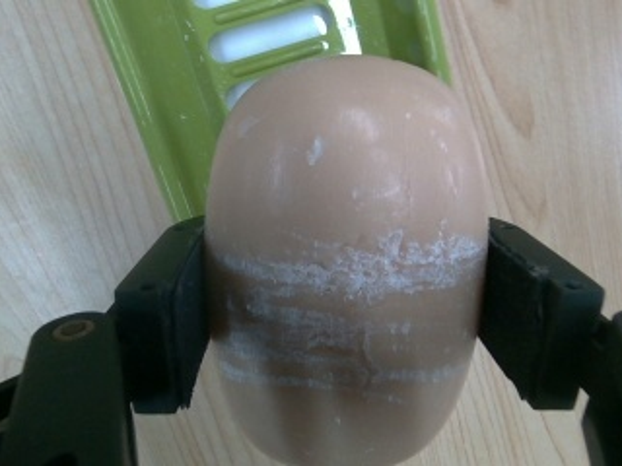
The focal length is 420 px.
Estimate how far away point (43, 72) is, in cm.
14.5
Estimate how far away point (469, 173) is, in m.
0.069
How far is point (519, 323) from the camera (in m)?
0.075
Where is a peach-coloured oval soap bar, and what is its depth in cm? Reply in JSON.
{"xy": [346, 222], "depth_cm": 6.4}
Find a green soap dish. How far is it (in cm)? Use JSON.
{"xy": [195, 47], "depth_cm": 14.4}
